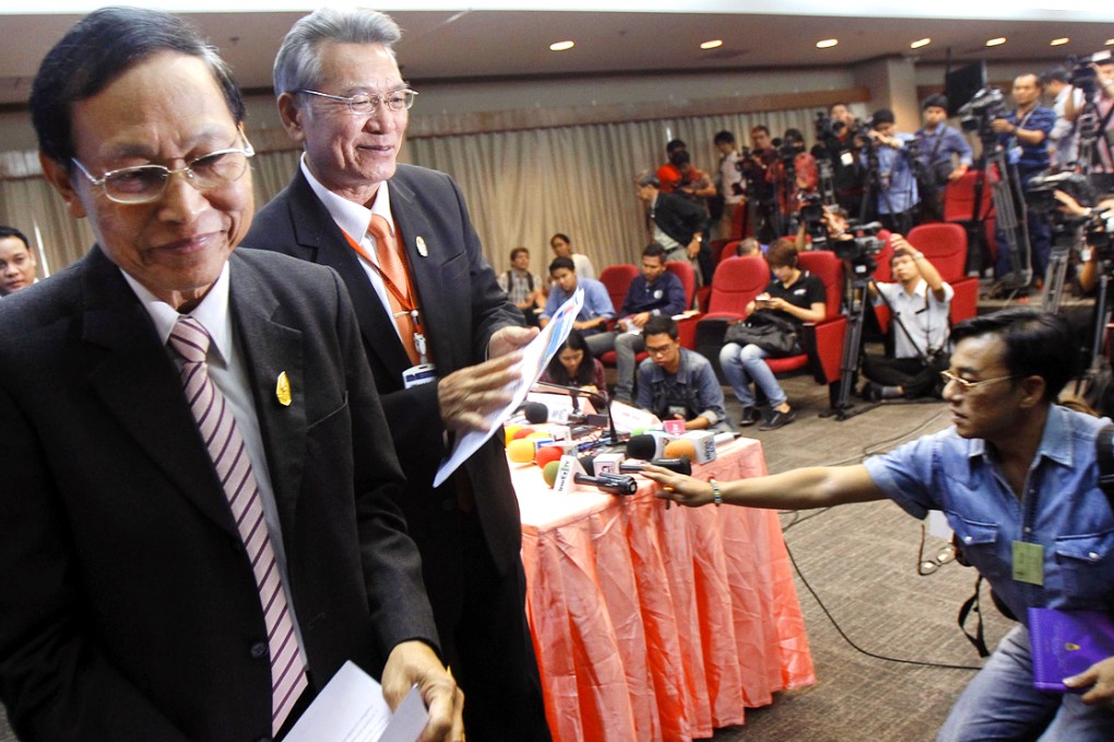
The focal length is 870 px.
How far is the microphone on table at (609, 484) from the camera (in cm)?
231.2
